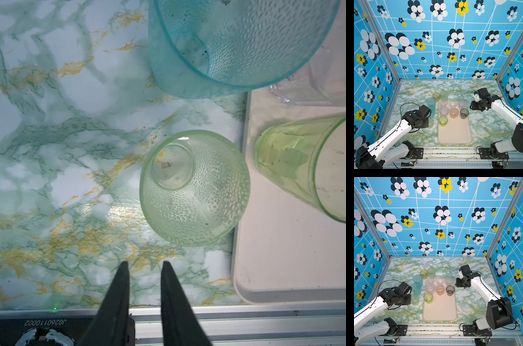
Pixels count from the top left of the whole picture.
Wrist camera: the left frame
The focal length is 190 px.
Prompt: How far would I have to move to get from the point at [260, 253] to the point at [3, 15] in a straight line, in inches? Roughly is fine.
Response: 14

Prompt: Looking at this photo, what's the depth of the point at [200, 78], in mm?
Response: 85

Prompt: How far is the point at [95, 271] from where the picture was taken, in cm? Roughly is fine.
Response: 21

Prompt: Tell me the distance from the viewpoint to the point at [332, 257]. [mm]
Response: 267

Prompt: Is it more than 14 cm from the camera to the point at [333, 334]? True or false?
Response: True

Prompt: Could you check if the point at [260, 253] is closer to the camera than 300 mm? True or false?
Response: True

